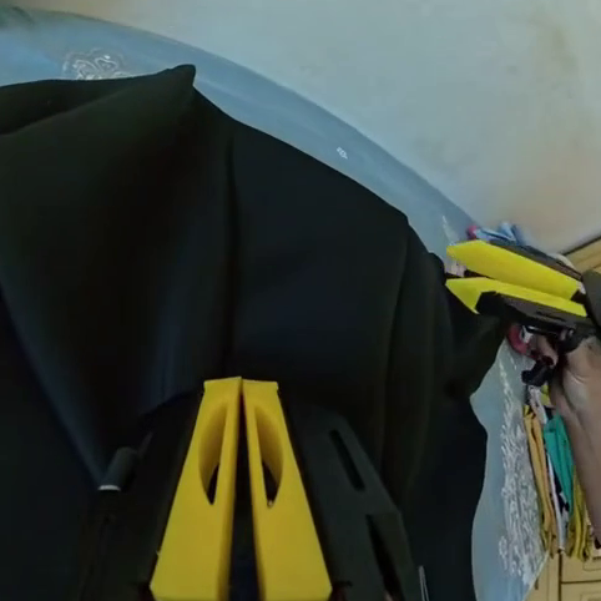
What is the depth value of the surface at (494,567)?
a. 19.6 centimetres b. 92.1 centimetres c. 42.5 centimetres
c
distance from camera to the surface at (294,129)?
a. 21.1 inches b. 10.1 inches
a
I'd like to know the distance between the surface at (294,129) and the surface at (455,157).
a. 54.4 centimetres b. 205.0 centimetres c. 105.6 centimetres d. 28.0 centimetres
a
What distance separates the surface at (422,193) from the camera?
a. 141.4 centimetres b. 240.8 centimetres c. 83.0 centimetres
c
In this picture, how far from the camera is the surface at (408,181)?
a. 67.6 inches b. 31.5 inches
b
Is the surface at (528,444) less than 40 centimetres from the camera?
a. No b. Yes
a
